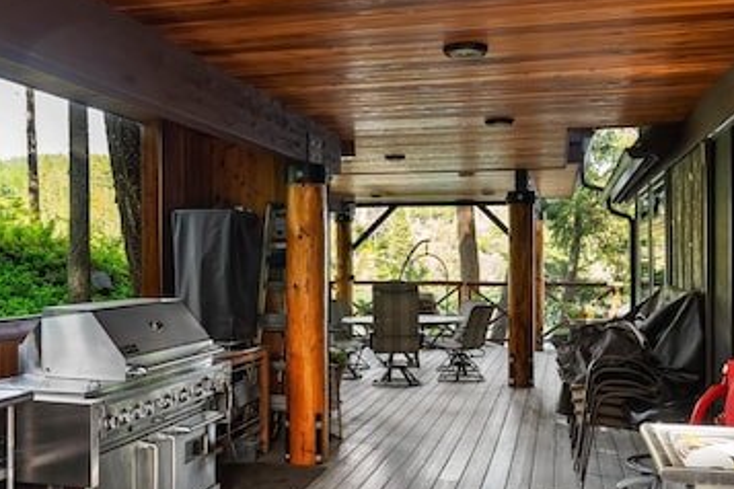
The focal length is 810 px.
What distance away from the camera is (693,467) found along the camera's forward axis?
2.06 metres

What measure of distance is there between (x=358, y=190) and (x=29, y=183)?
22.3 ft

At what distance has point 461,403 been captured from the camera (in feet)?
25.5

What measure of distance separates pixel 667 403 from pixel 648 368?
0.24 meters

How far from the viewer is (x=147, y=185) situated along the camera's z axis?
17.9ft

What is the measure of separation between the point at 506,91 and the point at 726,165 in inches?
50.7

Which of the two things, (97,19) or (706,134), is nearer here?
(97,19)

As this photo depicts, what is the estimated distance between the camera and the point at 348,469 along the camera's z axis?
523 cm

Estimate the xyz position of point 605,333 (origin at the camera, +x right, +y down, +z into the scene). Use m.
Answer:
(1.48, 0.56, 5.09)

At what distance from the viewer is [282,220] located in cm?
615

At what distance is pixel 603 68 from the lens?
166 inches

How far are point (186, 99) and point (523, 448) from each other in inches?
142

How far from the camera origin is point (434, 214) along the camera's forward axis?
76.0 ft

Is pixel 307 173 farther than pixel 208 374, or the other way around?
pixel 307 173

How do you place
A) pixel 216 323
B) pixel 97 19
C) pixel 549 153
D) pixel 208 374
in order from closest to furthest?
1. pixel 97 19
2. pixel 208 374
3. pixel 216 323
4. pixel 549 153

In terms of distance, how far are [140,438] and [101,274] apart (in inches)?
62.9

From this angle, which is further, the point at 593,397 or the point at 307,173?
the point at 307,173

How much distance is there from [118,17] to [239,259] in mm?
2504

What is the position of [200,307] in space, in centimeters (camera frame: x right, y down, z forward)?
(-111, 42, 539)

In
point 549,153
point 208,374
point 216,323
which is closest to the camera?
point 208,374

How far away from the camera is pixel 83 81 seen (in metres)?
2.97

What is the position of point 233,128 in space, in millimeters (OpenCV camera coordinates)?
(-689, -593, 4210)

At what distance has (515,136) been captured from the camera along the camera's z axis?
6308 mm
